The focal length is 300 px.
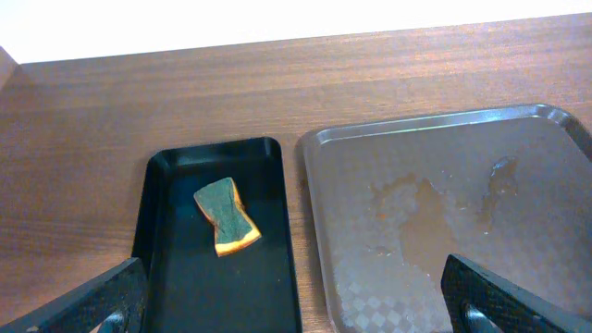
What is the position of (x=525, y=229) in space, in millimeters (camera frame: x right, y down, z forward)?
(285, 78, 371)

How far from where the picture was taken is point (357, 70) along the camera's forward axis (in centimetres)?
55.0

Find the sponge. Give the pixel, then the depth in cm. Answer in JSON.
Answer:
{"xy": [227, 215], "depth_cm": 37.5}

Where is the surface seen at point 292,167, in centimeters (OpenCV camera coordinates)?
(-0.7, 0.1, 44.3)

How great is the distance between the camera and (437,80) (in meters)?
0.53

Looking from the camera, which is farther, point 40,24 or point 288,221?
point 40,24

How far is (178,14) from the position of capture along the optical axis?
56.3 centimetres

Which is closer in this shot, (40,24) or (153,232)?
(153,232)

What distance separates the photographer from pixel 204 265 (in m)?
0.37

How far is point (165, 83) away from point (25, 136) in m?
0.25

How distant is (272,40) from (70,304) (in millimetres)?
621

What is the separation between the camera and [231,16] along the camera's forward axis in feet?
1.88

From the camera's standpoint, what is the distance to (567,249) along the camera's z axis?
356 mm

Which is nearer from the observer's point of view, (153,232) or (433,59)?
(153,232)

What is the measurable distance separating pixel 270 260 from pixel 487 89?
456mm

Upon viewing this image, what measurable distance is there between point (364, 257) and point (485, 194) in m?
0.19

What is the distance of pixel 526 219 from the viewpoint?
0.38 metres

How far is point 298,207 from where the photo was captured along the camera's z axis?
16.01 inches

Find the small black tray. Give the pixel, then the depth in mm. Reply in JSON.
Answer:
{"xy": [185, 268], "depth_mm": 367}
